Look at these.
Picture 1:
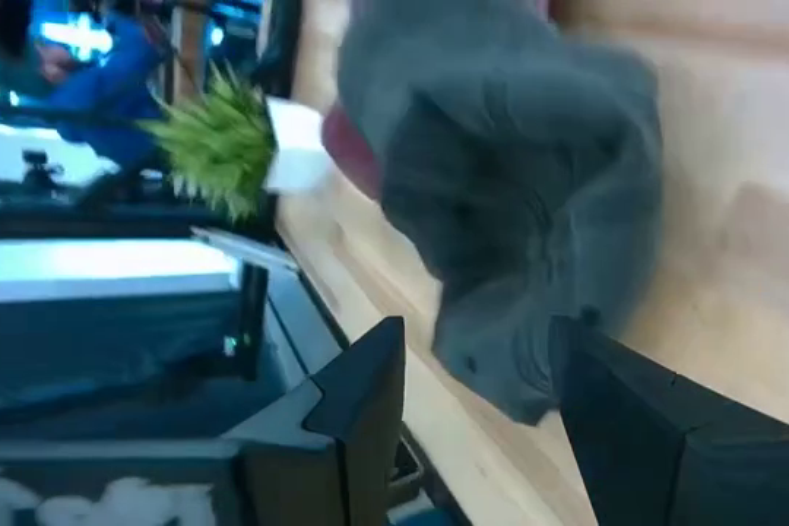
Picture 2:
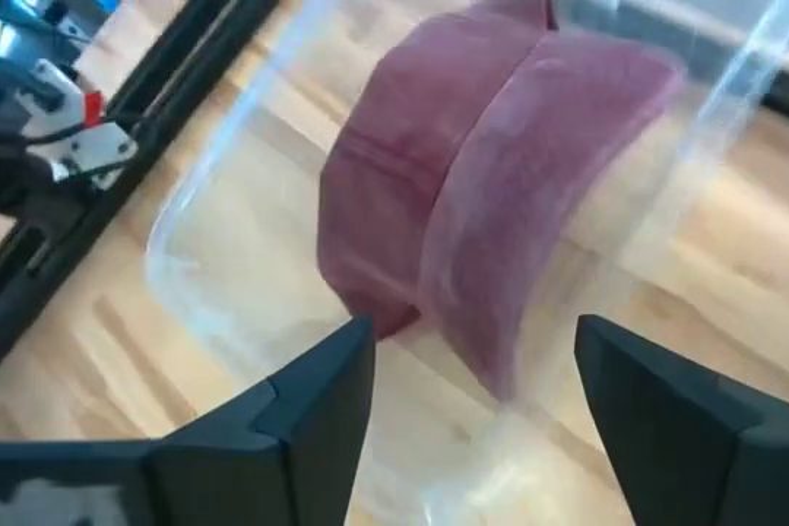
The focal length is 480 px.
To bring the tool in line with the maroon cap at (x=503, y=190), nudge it right.
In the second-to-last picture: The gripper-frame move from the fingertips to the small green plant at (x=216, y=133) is 21.4 centimeters left, 1.5 centimeters up and 34.6 centimeters forward.
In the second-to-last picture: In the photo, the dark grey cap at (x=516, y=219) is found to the right of the gripper.
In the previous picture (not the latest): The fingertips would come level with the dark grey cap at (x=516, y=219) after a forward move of 15.9 centimeters.
